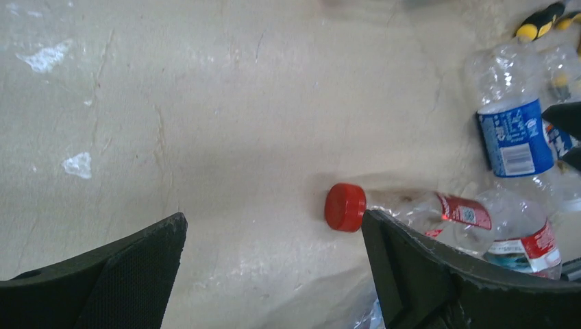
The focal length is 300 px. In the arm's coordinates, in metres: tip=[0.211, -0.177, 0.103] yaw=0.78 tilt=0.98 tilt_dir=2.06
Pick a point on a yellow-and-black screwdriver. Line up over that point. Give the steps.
Yellow-and-black screwdriver: at (535, 27)
Spot straight below the gripper: (237, 205)
Gap right in the picture ≈ 0.354 m
Gap up in the picture ≈ 0.211 m
Picture right, in the arm's axes = (cos(yaw), sin(yaw)) = (cos(0.78), sin(0.78)) = (0.711, 0.703)
Picture up, in the arm's axes = (-sin(yaw), cos(yaw)) = (-0.703, 0.711)
Move = gap right × picture right + gap up × picture up = 0.354 × (0.711, 0.703) + 0.211 × (-0.703, 0.711) = (0.103, 0.399) m
New position = tip + move = (0.211, -0.177) + (0.103, 0.399) = (0.314, 0.222) m
Length of the move = √(0.103² + 0.399²) = 0.412 m
Lined up to begin with (within 0.02 m)? 0.412 ≥ 0.02, so no
